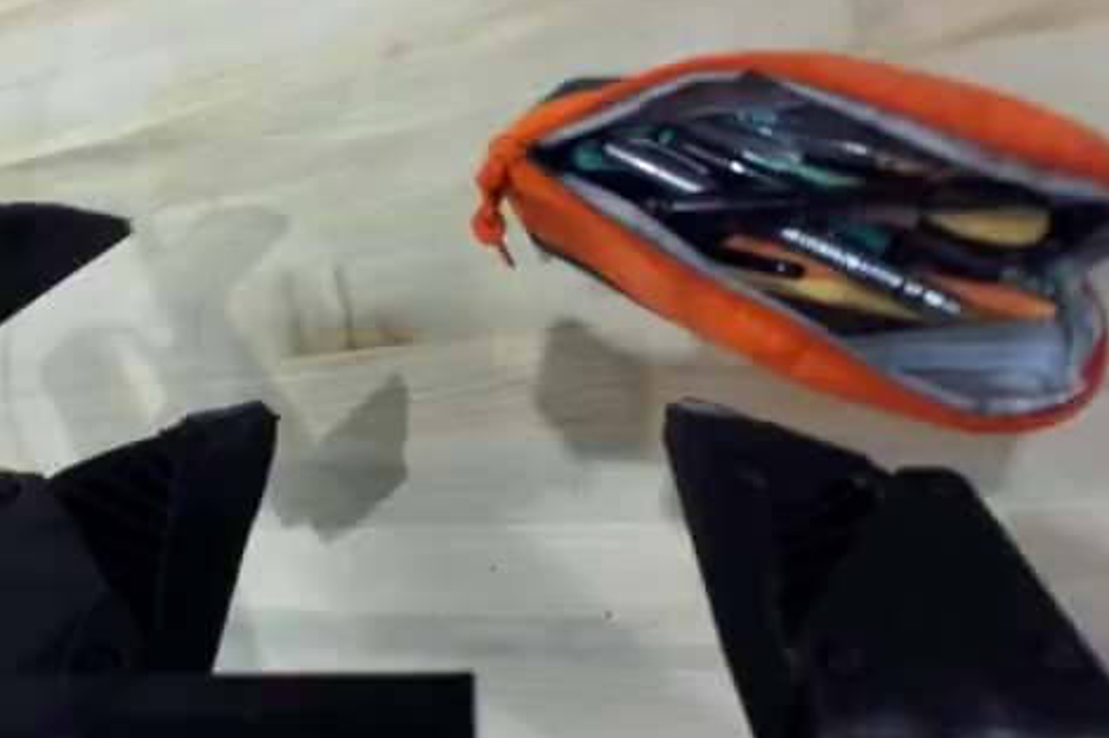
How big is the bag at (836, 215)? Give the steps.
Physical size: about 20.2 cm
Endpoints: (534, 109), (1104, 310)
Size in pixels = sqrt((1104 - 534)^2 + (310 - 109)^2) = 604 px
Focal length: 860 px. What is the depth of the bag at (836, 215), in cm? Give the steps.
Distance from the camera = focal length * physical size / size in pixels = 860 * 20.2 / 604 = 28.8 cm
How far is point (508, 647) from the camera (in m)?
0.421
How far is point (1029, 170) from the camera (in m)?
0.248
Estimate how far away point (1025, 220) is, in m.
0.295
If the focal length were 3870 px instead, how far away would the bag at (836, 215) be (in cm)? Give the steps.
Distance from the camera = focal length * physical size / size in pixels = 3870 * 20.2 / 604 = 129.4 cm
